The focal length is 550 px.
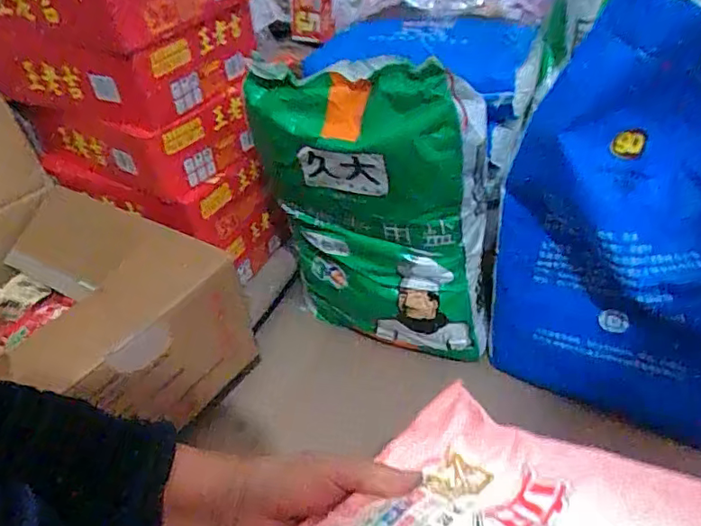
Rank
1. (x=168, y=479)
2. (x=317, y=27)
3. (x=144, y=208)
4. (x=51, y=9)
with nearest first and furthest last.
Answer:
(x=168, y=479) < (x=51, y=9) < (x=144, y=208) < (x=317, y=27)

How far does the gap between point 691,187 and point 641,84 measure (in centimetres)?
15.8

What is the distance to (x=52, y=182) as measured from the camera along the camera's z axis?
102.5 cm

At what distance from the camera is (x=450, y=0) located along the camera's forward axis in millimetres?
1016

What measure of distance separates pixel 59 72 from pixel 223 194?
0.320 metres

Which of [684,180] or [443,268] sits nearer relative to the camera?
[684,180]

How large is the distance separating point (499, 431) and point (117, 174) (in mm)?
809

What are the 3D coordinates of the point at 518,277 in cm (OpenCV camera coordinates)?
(25.9, 2.3, 85.0)

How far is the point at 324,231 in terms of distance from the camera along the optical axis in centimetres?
90.3

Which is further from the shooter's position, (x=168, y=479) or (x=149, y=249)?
(x=149, y=249)

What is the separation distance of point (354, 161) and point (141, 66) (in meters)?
0.360

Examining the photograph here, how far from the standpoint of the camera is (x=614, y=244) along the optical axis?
0.688 m

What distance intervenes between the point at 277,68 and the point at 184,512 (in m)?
0.620

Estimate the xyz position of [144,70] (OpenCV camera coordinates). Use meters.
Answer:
(-0.308, -0.288, 0.825)

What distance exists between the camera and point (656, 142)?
671 millimetres

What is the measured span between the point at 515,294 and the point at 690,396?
11.01 inches

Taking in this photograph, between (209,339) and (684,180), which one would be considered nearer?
(684,180)

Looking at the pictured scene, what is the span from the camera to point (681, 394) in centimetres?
79.7

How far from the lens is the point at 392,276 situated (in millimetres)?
879

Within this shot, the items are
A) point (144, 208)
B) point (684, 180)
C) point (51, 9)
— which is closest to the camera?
point (684, 180)

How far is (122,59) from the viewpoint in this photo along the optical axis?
82.0 cm

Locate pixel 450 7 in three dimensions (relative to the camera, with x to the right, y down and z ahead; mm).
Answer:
(186, -472, 1018)

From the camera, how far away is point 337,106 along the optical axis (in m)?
0.761
